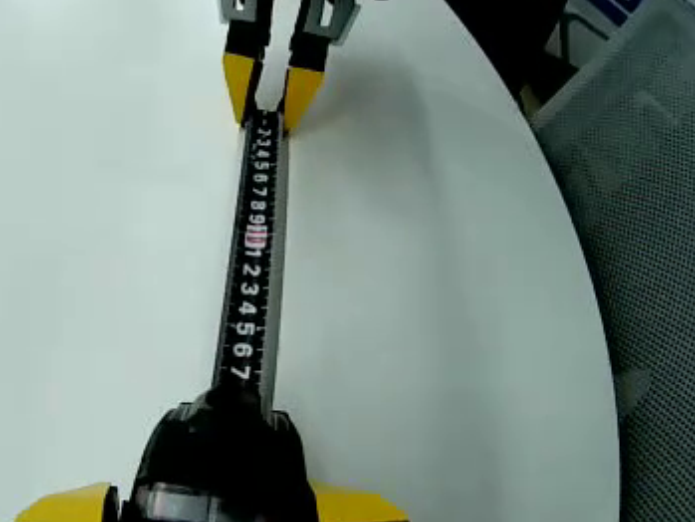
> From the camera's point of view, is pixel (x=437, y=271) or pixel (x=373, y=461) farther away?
pixel (x=437, y=271)
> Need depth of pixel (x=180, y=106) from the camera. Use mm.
Around 265 millimeters.
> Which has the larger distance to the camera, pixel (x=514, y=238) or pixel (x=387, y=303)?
Pixel (x=514, y=238), by depth.
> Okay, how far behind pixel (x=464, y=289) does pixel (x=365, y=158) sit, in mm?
Depth difference is 40 millimeters.
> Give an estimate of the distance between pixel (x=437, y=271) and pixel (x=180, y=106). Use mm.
Just about 202 millimeters.
